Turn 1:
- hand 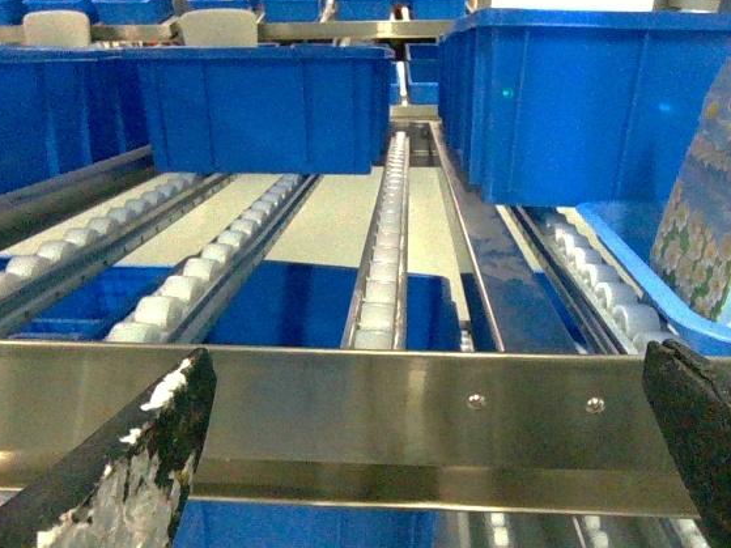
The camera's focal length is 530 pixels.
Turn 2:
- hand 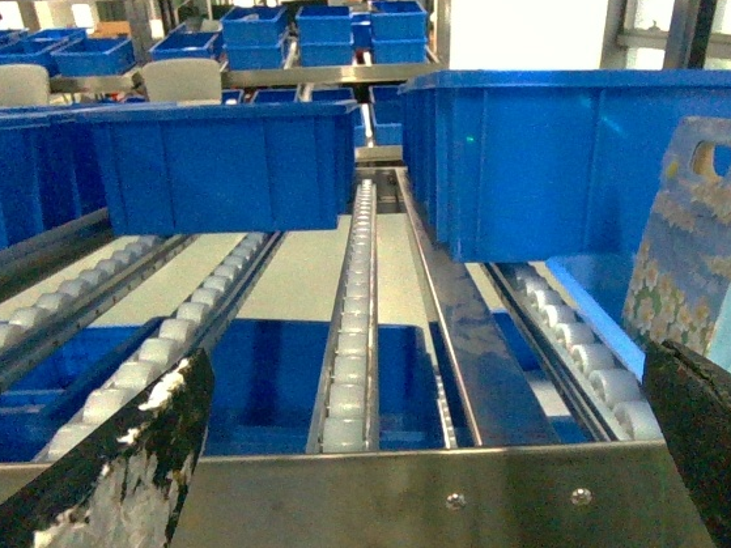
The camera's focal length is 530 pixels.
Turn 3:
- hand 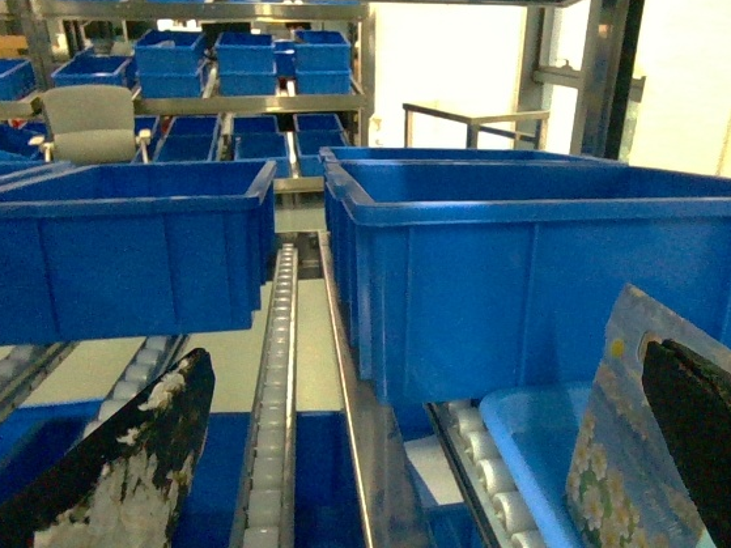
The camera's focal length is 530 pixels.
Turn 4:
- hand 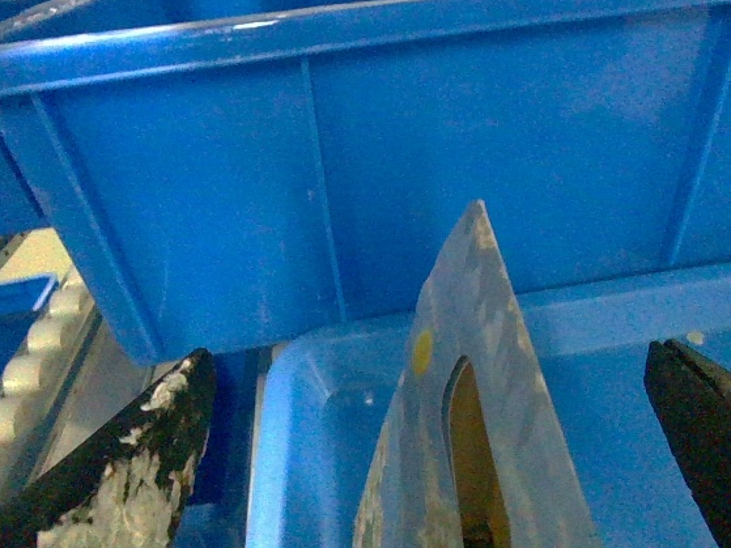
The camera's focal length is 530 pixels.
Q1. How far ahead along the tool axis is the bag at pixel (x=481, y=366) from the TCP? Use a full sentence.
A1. The approach-axis offset between the TCP and the bag at pixel (x=481, y=366) is 1.2 cm.

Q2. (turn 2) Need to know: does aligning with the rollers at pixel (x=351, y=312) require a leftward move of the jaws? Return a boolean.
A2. true

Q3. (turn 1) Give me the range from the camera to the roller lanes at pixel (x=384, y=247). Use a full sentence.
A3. As far as I can tell, the roller lanes at pixel (x=384, y=247) are 46.1 cm from the camera.

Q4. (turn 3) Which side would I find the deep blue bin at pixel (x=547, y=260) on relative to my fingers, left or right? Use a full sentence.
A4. The side of the gripper that the deep blue bin at pixel (x=547, y=260) is on is the right.

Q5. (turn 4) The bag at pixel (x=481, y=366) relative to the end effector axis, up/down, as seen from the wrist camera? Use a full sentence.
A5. In the gripper's own frame, the bag at pixel (x=481, y=366)'s up/down displacement from the approach line is 1.2 cm down.

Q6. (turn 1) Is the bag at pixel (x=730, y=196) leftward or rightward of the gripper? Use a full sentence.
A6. Relative to the gripper, the bag at pixel (x=730, y=196) is on the right.

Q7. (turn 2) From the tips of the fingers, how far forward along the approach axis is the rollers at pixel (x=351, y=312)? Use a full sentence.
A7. Projected onto the approach axis, the distance from the fingertips to the rollers at pixel (x=351, y=312) comes to 28.1 cm.

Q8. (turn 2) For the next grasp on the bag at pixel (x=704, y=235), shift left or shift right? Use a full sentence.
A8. To reach the bag at pixel (x=704, y=235), the hand has to go right.

